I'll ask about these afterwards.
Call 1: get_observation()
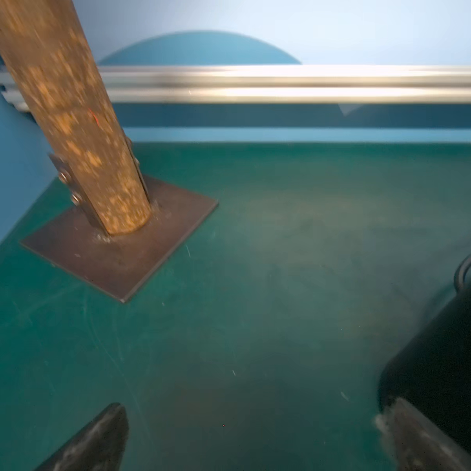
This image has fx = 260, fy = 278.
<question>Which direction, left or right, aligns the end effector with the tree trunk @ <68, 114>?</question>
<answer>left</answer>
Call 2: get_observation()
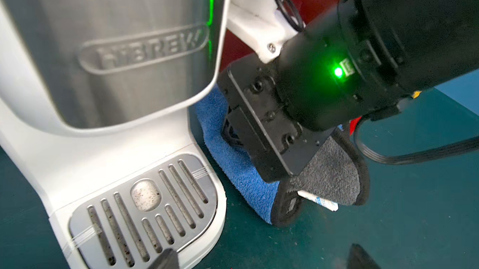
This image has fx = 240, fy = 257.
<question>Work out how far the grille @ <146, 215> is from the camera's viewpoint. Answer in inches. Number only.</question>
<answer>6.8</answer>
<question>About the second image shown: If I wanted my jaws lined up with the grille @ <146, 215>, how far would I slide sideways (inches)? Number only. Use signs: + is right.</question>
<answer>-3.3</answer>
